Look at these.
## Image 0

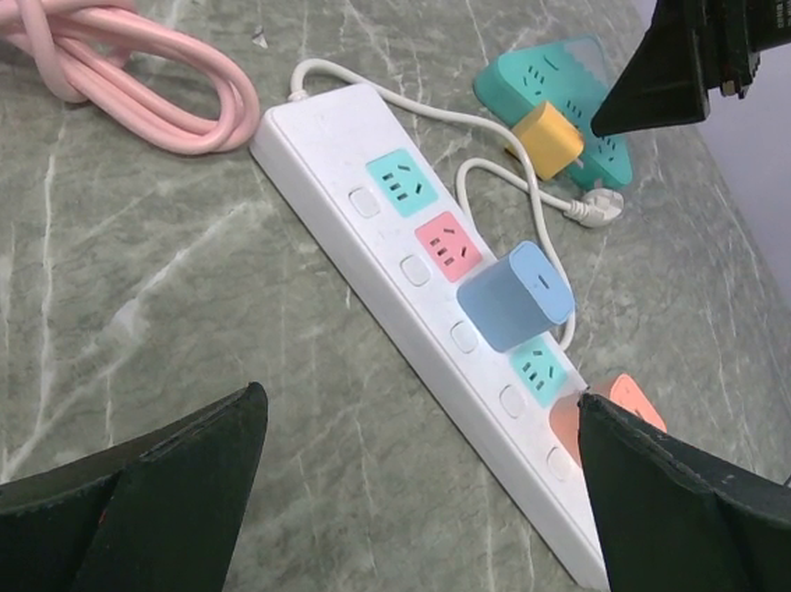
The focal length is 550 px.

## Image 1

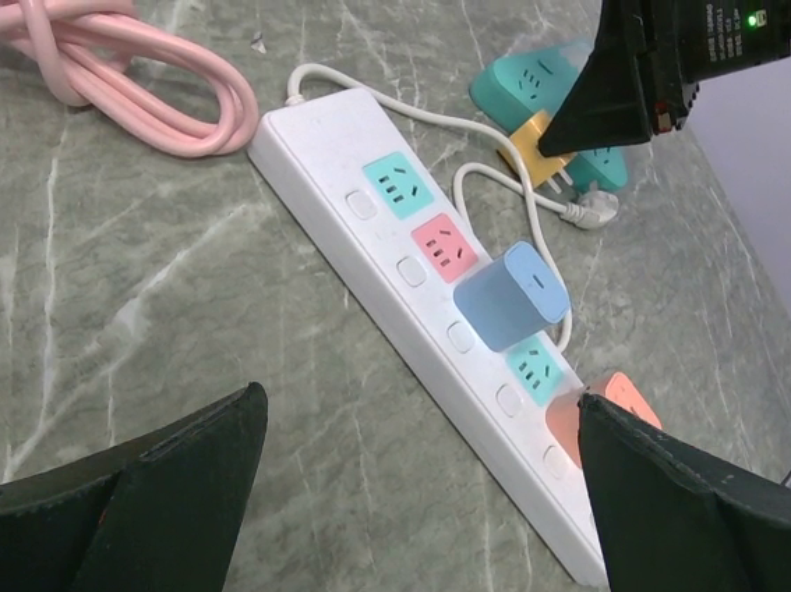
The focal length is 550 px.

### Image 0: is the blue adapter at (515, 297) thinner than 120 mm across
yes

